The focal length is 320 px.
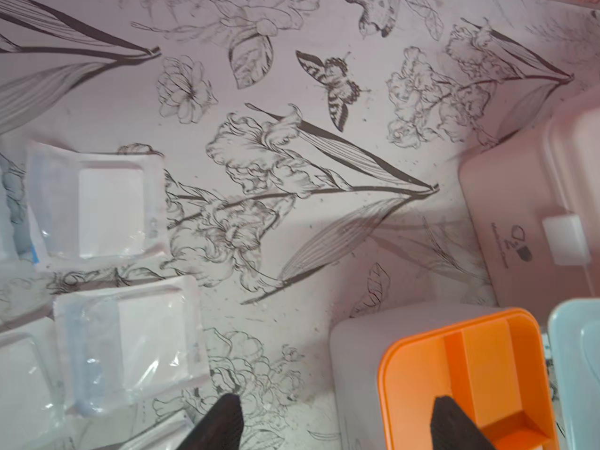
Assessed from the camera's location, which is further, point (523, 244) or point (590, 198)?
point (523, 244)

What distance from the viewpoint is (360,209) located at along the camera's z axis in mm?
362

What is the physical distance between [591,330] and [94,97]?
0.488m

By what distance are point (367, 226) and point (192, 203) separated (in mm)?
187

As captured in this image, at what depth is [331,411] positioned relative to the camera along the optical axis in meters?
0.328

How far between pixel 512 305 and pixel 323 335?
247 mm

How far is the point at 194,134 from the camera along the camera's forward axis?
33.5 centimetres

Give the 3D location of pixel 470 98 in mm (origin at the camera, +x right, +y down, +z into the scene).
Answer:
(237, -164, 417)

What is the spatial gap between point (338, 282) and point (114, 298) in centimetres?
20.9

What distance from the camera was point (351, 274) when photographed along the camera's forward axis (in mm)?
351

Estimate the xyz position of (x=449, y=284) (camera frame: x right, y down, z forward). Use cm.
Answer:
(18.9, 7.1, 37.7)

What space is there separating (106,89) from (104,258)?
14.8cm

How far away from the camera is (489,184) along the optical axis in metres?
0.351

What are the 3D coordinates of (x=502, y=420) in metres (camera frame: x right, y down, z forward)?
(0.179, 0.161, 0.253)

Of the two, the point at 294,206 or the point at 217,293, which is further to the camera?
the point at 294,206

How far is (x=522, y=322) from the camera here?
249 millimetres

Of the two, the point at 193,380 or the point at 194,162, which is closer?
the point at 193,380

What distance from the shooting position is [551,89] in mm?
454

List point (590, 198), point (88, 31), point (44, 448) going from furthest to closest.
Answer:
point (88, 31) → point (44, 448) → point (590, 198)

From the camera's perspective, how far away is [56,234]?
0.291 meters

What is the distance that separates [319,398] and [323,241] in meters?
0.156

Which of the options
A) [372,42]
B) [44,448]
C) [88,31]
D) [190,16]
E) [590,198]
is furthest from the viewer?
[372,42]

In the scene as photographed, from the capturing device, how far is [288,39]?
1.213 feet
